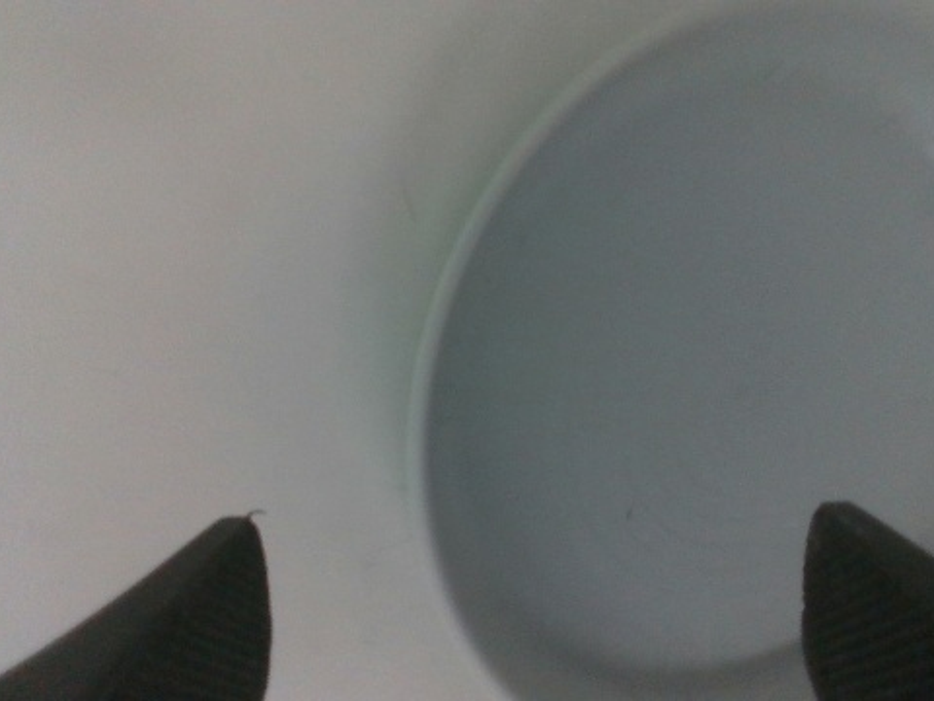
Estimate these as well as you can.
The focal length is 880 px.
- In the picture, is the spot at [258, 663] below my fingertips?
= yes
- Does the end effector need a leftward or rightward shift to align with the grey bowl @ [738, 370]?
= right
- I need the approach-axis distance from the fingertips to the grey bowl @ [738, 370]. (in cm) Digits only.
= 11.0
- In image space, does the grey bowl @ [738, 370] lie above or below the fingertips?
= above
